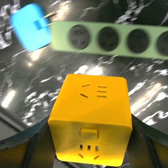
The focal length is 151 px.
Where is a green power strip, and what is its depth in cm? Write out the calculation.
Position in the image: (129, 40)
Opposite edges: (130, 56), (132, 24)
Size in pixels = √((132 − 130)² + (56 − 24)²) = 32 px
Real size ≈ 4.6 cm
Depth = focal length × real size ÷ size in pixels = 151 × 4.6 ÷ 32 = 21.7 cm
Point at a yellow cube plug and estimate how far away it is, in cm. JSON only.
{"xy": [91, 119], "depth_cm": 10.2}
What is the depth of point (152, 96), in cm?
29.1
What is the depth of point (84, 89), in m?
0.125
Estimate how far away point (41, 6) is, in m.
0.248
